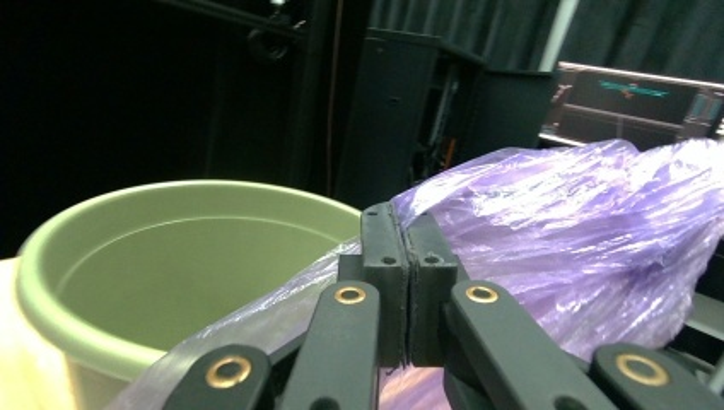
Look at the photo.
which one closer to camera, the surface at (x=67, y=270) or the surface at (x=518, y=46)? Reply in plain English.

Going with the surface at (x=67, y=270).

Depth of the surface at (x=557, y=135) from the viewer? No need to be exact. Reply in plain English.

Around 65 in.

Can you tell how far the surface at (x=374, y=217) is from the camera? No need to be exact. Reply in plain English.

4 in, roughly.

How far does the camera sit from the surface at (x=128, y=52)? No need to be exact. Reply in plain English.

Somewhere near 44 in.

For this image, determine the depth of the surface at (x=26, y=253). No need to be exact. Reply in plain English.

It's about 7 in away.

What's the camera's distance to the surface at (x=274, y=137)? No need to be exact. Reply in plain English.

Close to 63 in.

